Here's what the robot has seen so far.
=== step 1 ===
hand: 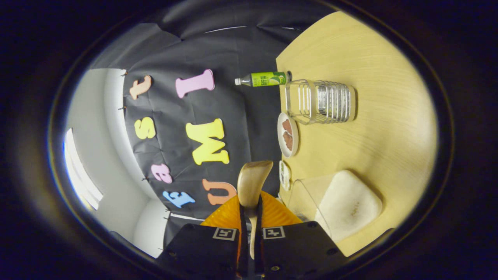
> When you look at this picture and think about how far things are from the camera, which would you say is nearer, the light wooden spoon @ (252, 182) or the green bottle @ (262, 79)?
the light wooden spoon
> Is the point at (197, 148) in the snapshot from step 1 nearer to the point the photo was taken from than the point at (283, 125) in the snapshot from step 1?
no
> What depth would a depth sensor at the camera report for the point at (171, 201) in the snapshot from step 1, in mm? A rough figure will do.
about 1042 millimeters
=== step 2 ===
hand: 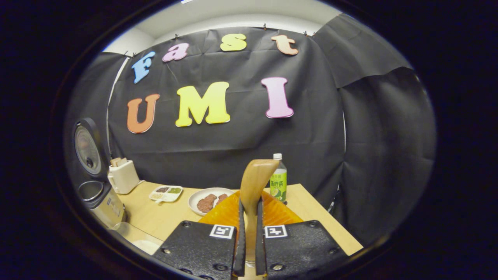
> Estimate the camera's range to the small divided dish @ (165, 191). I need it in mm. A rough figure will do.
about 474 millimeters
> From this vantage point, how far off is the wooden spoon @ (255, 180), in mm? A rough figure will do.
about 110 millimeters
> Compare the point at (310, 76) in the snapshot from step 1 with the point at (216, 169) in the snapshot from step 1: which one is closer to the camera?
the point at (310, 76) in the snapshot from step 1
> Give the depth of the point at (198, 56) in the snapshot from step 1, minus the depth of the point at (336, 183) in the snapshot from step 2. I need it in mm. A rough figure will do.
-146 millimeters
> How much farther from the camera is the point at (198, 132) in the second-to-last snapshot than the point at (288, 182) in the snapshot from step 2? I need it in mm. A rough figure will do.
123 millimeters
